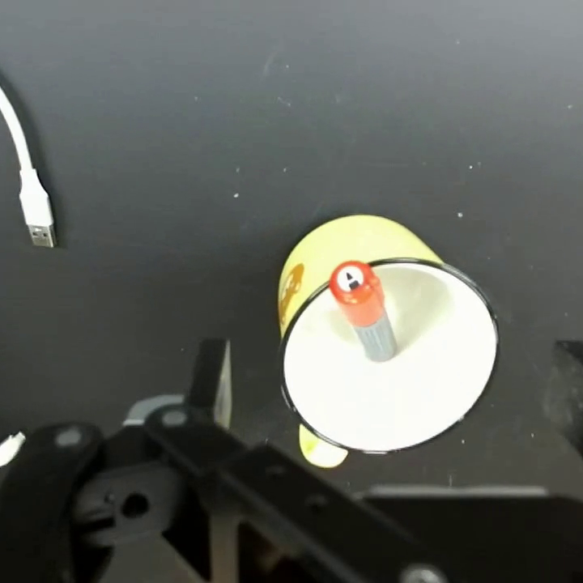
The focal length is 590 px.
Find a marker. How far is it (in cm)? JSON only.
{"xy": [360, 302], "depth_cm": 22.4}
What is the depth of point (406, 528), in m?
0.09
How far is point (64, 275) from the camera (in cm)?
32.7
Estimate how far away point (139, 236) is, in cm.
32.0
